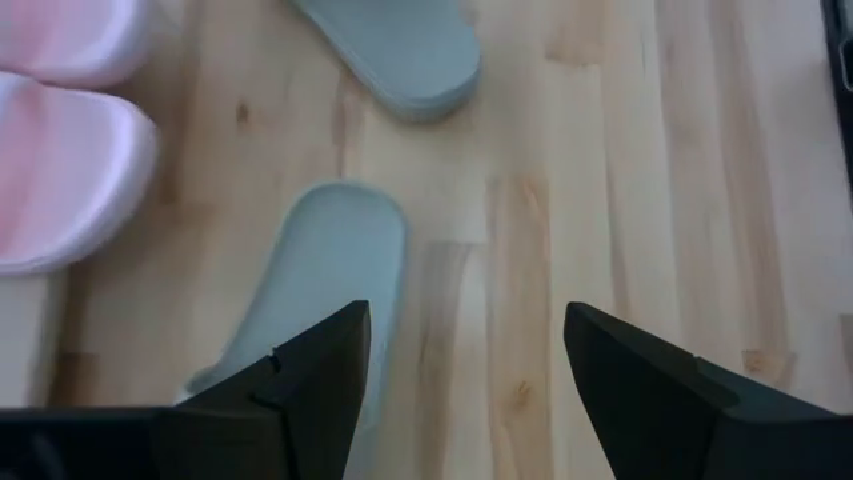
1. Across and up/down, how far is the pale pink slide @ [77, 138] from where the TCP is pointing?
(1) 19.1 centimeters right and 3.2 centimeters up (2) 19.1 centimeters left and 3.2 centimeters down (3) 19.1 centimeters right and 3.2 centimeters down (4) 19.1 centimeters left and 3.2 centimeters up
(4) 19.1 centimeters left and 3.2 centimeters up
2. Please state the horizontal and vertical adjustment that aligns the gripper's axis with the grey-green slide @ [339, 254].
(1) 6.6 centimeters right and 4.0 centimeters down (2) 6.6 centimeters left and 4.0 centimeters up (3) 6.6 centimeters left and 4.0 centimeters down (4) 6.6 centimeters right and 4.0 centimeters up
(3) 6.6 centimeters left and 4.0 centimeters down
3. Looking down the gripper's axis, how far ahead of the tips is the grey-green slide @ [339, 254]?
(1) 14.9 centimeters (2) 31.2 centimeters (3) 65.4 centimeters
(1) 14.9 centimeters
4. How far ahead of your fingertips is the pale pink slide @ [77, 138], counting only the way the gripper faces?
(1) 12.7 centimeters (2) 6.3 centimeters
(1) 12.7 centimeters
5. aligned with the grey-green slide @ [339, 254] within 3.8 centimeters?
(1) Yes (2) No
(2) No
